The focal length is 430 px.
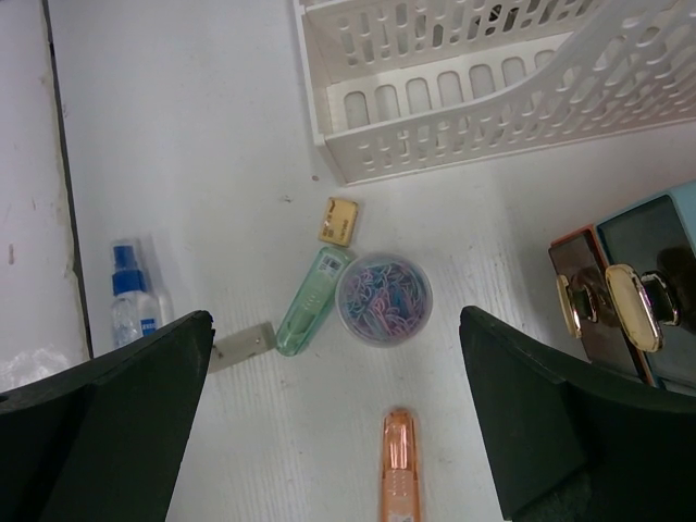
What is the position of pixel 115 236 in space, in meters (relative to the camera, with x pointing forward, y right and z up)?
(0.349, -0.192, 0.023)

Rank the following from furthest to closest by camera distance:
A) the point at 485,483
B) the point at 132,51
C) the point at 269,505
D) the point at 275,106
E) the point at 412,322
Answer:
the point at 132,51
the point at 275,106
the point at 269,505
the point at 485,483
the point at 412,322

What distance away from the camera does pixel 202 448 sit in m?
0.321

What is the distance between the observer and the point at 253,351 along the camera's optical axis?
12.28 inches

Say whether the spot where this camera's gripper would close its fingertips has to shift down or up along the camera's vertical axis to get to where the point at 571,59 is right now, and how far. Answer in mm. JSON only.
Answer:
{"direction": "up", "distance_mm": 118}

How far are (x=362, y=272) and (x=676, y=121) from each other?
9.49 inches

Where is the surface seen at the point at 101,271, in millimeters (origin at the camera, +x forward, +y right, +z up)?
(348, -203, -6)

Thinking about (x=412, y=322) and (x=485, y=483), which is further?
(x=485, y=483)

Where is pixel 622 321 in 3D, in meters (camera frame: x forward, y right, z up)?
(0.191, 0.123, -0.026)

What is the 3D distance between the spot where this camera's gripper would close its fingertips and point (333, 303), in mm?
165

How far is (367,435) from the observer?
0.304m

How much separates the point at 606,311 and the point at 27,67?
1.610 ft

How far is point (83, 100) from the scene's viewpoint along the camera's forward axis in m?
0.366

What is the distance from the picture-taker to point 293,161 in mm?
332

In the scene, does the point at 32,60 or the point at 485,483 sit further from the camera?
the point at 32,60

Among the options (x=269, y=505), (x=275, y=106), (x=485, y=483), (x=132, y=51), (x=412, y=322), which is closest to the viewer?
(x=412, y=322)

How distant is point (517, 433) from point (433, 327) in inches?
8.13

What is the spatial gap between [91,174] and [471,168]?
30.9 cm

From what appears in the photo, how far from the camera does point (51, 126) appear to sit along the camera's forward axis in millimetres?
367

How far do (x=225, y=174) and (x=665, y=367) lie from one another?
12.04 inches

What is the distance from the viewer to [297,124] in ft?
1.096

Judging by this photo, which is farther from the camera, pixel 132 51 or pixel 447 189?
pixel 132 51

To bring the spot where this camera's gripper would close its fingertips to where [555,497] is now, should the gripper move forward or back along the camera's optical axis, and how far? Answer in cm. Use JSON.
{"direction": "back", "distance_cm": 6.8}

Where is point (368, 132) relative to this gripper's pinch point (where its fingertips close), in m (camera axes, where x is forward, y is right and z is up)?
(0.090, 0.015, 0.093)

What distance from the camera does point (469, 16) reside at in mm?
277

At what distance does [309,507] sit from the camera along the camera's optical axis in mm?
306
